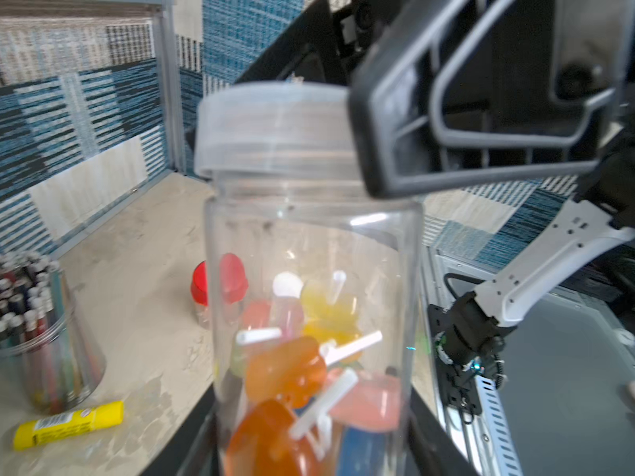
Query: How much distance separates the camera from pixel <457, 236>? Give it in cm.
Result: 72.6
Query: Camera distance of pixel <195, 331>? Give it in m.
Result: 0.439
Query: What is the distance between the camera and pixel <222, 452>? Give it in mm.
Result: 72
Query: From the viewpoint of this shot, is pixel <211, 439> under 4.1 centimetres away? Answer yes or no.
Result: no
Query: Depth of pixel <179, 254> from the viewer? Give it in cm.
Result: 53.7
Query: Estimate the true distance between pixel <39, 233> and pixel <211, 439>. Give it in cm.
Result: 60.6
